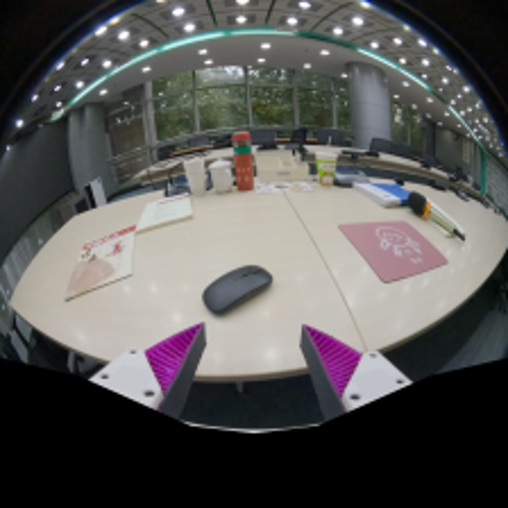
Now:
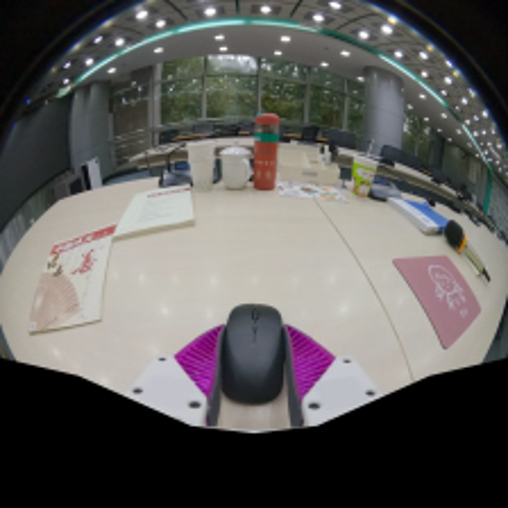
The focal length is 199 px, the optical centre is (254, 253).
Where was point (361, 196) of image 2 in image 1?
[326, 185]
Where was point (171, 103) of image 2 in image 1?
[165, 118]
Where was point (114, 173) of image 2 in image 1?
[118, 191]
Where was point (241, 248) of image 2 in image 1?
[223, 228]
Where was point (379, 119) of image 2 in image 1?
[366, 113]
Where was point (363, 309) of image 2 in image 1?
[302, 254]
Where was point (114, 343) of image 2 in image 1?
[141, 285]
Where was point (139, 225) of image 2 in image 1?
[154, 222]
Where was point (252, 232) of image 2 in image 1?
[232, 218]
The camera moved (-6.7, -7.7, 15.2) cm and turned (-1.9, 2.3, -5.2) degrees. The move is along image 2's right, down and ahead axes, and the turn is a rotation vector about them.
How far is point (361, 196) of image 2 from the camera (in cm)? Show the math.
Same point in image 1: (326, 185)
Lens distortion: too large to triangulate
Depth by eye: about 54.9 cm
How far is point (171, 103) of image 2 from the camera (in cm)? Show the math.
Same point in image 1: (165, 118)
Lens distortion: too large to triangulate
Depth by eye: about 356.3 cm
